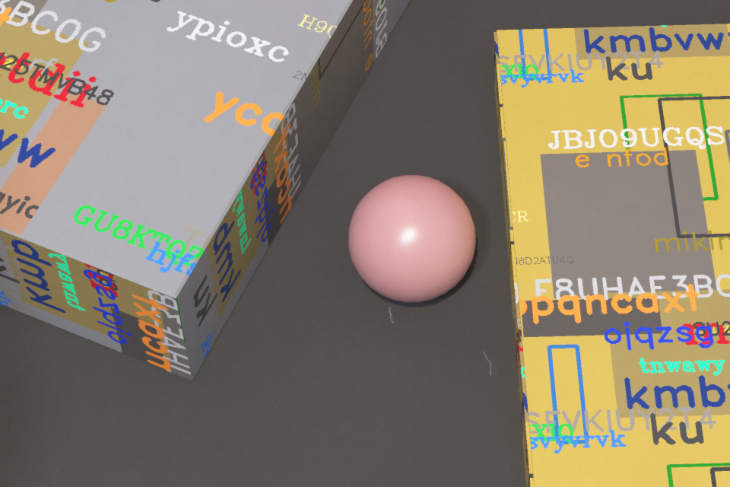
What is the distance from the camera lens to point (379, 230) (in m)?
0.54

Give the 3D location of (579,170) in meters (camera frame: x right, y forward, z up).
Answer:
(0.069, 0.579, 0.024)

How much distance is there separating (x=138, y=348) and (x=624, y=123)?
175mm

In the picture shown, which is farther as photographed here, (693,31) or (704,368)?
(693,31)

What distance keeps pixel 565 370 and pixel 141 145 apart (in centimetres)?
14.5

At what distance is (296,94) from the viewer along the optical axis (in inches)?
21.73

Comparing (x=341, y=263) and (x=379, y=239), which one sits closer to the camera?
(x=379, y=239)

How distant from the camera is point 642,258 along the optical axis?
0.56 m

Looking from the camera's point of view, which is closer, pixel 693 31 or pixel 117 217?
pixel 117 217

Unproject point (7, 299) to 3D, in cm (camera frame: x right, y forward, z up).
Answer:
(-11.3, 56.4, -1.8)

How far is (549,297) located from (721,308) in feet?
0.17

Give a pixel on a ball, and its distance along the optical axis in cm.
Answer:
(411, 238), 53.8 cm

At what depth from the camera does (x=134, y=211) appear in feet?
1.73

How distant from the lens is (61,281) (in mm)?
536

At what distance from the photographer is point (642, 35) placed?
609 millimetres

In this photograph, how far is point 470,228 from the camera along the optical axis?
54.9 centimetres

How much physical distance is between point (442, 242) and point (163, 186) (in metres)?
0.09

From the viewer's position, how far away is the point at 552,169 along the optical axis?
1.900 ft
